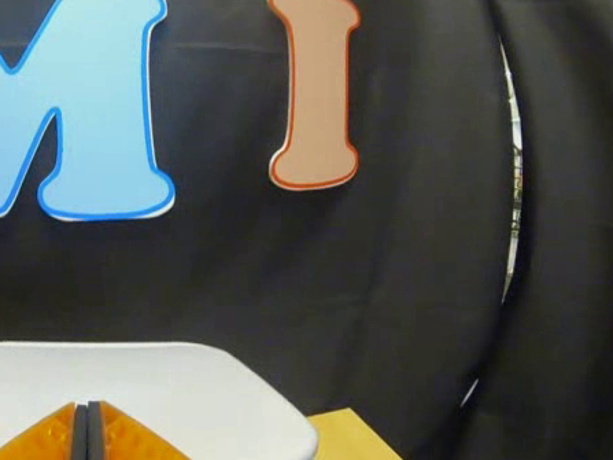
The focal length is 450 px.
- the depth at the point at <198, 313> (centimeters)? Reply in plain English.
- The point at <198, 313> lies at roughly 51.2 centimeters from the camera.
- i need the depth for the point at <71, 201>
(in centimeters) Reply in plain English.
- The depth of the point at <71, 201> is 37.9 centimeters.
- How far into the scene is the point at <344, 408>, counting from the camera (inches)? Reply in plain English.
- The point at <344, 408> lies at roughly 28.0 inches from the camera.
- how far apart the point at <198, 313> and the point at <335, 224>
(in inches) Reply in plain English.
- From the point at <198, 313> to the point at <335, 224> it is 8.8 inches.
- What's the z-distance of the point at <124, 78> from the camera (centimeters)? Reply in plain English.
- The range from the camera to the point at <124, 78> is 39.0 centimeters.
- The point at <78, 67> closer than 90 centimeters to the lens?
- Yes.
